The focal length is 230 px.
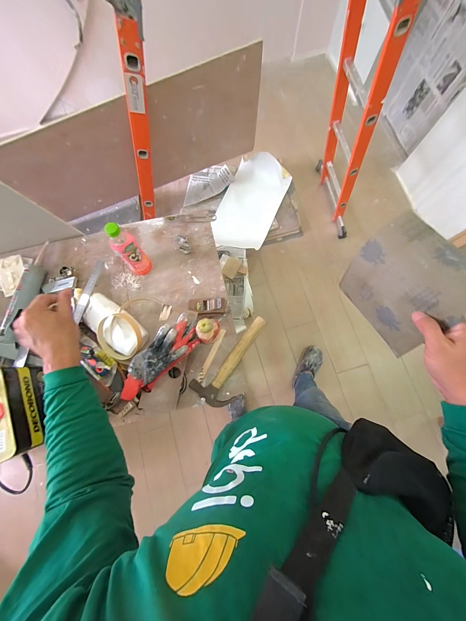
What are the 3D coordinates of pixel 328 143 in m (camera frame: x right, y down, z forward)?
(0.577, -1.015, 1.401)

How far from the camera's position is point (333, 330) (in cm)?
150.0

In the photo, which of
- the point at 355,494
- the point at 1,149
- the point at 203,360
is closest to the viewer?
the point at 355,494

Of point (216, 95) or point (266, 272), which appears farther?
point (266, 272)

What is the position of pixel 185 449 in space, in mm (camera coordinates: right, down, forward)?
(-276, 805, 1334)

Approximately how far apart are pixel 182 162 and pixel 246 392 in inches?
58.57

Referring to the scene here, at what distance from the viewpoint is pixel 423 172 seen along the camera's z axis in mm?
1476

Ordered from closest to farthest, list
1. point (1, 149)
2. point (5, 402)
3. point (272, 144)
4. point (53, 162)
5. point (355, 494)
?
point (355, 494) < point (5, 402) < point (1, 149) < point (53, 162) < point (272, 144)

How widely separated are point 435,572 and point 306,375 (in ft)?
3.74

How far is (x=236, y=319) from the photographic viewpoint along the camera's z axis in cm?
137.4

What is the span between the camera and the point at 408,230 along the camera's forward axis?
0.38 meters

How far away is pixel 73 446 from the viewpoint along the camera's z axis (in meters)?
0.35

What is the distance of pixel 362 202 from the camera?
1758 mm

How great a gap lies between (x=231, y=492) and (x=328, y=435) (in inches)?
6.95

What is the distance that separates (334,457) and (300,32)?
2954mm

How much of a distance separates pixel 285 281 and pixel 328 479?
1377mm

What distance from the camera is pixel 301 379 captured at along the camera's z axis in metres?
1.25

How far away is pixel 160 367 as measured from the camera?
0.57 metres

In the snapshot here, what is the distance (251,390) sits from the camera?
4.548 feet

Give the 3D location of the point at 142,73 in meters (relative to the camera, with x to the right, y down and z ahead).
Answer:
(-0.255, -0.663, 0.646)

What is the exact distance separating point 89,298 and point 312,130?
6.268 feet

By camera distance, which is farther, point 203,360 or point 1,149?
point 1,149

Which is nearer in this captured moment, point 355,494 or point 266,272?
point 355,494
